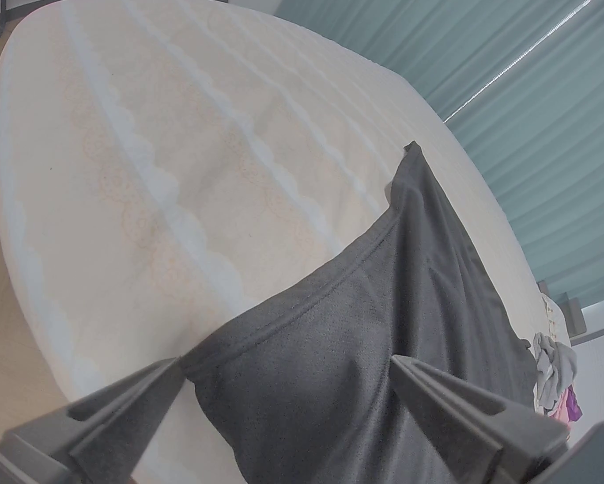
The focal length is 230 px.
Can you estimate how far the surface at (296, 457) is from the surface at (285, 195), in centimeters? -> It comes to 14.4 cm.
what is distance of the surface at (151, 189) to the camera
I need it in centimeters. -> Somewhere near 10.0 cm.
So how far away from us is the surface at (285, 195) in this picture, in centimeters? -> The surface at (285, 195) sits about 14.6 cm away.
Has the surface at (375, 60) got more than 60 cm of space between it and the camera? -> yes
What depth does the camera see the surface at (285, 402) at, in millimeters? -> Maybe 87 mm.
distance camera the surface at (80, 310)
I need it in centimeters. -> Its depth is about 6.6 cm.
